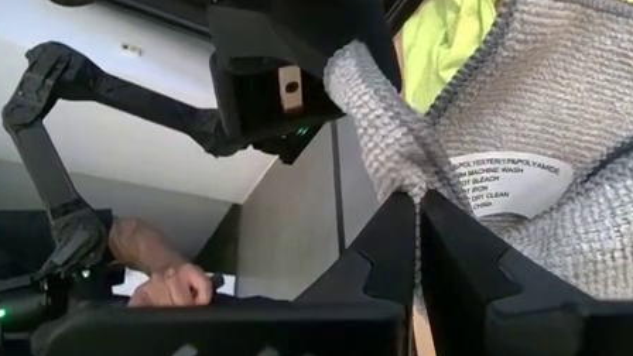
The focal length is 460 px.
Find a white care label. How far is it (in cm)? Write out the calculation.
Pixel: (502, 187)
Opposite edges: (512, 151), (512, 219)
Apparent size = 219 - 151 = 68 px
True size: about 2.3 cm
Depth = focal length * true size / apparent size = 460 * 2.3 / 68 = 15.6 cm
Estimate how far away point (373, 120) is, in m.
0.11
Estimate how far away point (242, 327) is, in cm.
3.4
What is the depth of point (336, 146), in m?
2.63
